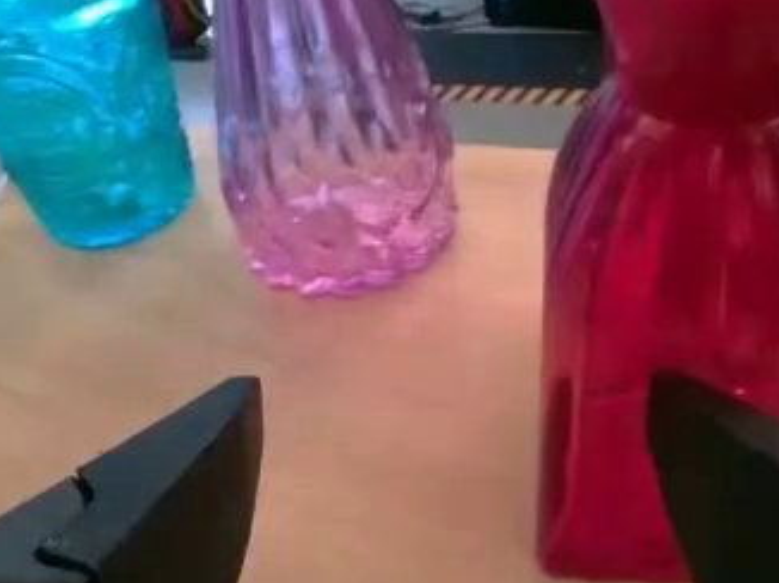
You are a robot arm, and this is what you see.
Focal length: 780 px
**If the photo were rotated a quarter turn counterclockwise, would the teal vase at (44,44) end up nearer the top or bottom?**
Bottom.

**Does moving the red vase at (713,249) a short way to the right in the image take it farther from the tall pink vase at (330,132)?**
Yes.

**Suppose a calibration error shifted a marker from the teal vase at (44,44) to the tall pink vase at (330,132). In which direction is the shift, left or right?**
Right.

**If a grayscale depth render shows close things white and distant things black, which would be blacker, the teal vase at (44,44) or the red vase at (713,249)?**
The teal vase.

